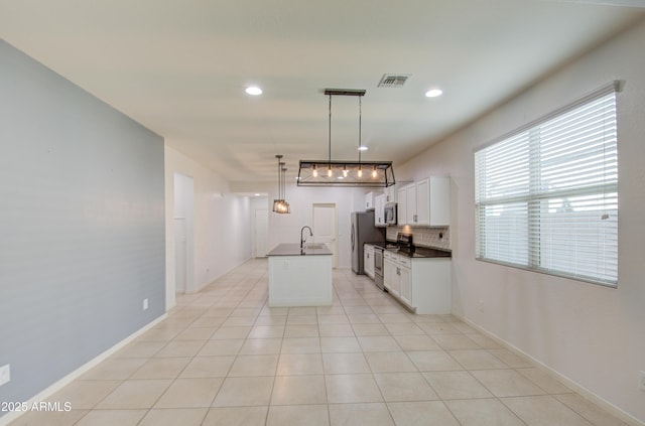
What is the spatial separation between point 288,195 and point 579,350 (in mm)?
7322

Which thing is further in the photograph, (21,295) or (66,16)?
(21,295)

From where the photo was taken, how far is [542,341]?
271 cm

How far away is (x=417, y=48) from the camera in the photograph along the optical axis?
7.12ft

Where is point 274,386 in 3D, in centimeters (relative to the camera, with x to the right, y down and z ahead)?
(-41, 148, 247)

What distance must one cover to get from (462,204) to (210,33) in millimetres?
3658

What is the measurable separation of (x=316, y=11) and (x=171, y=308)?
4.80 meters

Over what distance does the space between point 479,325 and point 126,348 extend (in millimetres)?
4233

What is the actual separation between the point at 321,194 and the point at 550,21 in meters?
7.13

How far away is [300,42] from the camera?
81.6 inches

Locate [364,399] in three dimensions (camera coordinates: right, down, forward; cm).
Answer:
(33, 147, 228)

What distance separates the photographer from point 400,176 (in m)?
6.84

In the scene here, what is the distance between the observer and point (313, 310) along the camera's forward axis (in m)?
4.62

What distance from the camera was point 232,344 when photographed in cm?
332

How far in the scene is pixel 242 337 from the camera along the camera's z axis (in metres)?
3.53

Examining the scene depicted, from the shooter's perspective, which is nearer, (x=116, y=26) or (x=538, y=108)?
(x=116, y=26)

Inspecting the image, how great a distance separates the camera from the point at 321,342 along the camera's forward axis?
3.35 metres

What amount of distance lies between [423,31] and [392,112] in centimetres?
144

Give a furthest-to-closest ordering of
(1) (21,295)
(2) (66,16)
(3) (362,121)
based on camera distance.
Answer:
(3) (362,121), (1) (21,295), (2) (66,16)

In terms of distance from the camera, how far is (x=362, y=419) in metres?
2.05

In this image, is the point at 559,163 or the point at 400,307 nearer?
the point at 559,163

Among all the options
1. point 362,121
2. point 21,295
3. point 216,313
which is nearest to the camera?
point 21,295

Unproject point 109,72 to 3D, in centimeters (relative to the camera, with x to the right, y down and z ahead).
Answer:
(-179, -119, 244)
